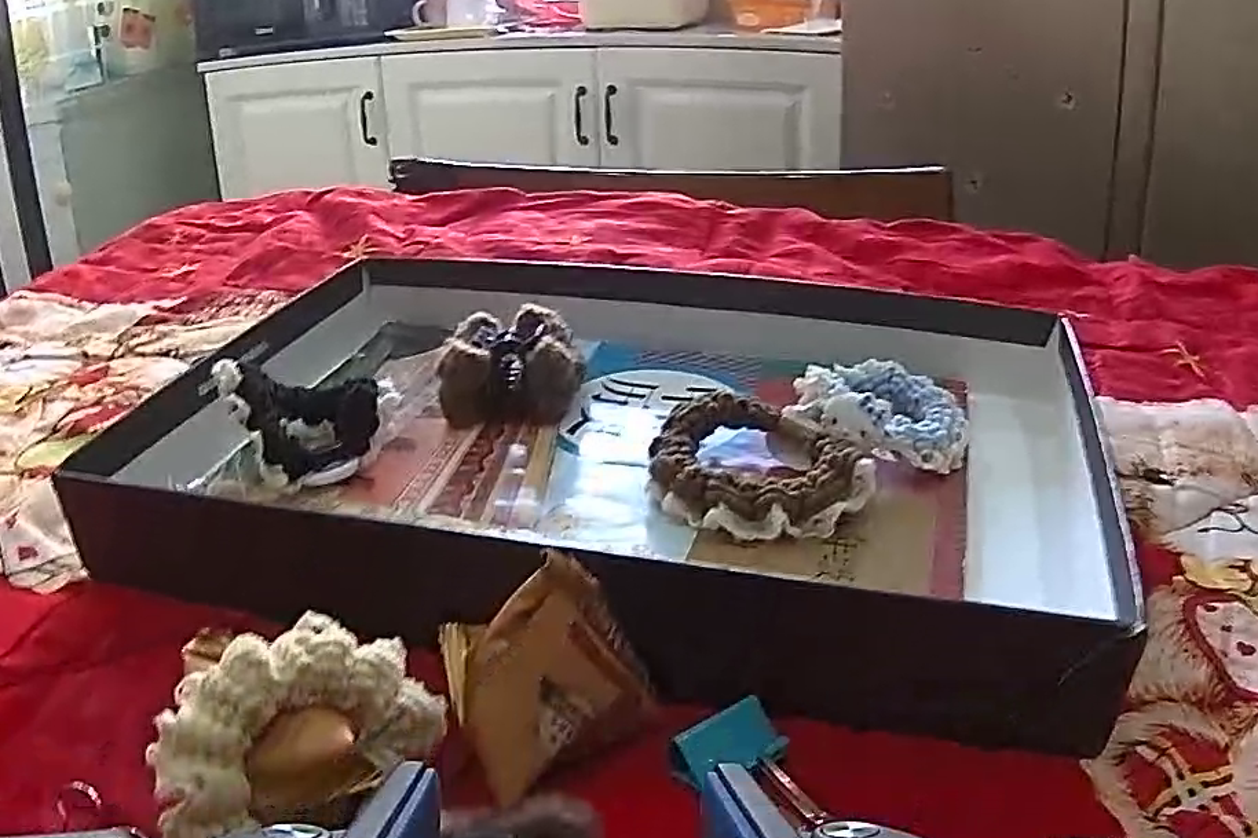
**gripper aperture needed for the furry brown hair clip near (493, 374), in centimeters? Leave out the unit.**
4

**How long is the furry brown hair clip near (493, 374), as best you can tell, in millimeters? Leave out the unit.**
55

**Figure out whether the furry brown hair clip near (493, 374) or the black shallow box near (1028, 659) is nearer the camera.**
black shallow box

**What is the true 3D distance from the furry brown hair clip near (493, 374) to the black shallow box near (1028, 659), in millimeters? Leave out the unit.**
228

